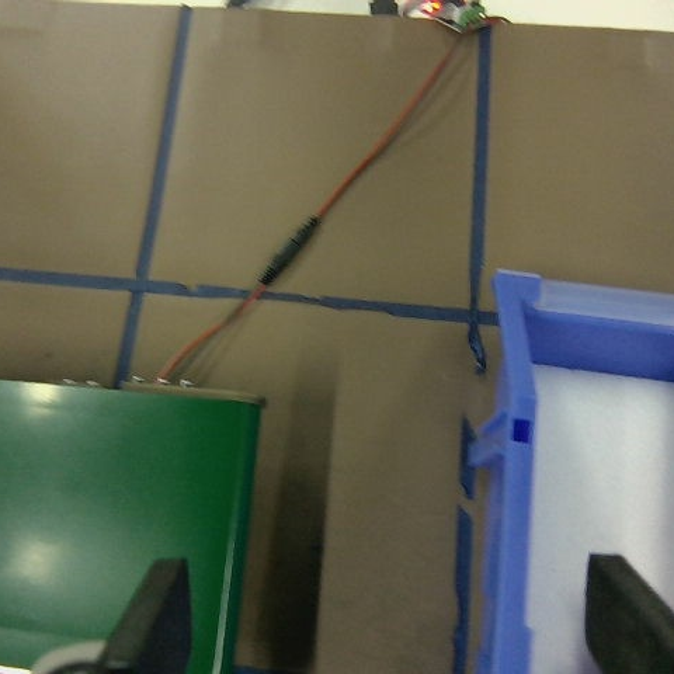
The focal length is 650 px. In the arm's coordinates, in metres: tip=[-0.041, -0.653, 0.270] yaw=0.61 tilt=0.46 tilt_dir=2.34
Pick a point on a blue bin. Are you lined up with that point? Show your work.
Blue bin: at (662, 478)
Going straight down, the gripper lands at: (393, 571)
Error right in the picture: about 0.160 m
Error up in the picture: about 0.047 m
Picture right, in the arm's axes = (cos(yaw), sin(yaw)) = (cos(0.61), sin(0.61)) = (0.820, 0.573)
Picture up, in the arm's axes = (-sin(yaw), cos(yaw)) = (-0.573, 0.820)
Move = error right * picture right + error up * picture up = 0.160 * (0.820, 0.573) + 0.047 * (-0.573, 0.820) = (0.104, 0.130) m
Target = tip + move = (-0.041, -0.653) + (0.104, 0.130) = (0.063, -0.523) m
Distance to move = sqrt(0.104^2 + 0.130^2) = 0.166 m
Lined up (within 0.02 m)? 0.166 >= 0.02, so no
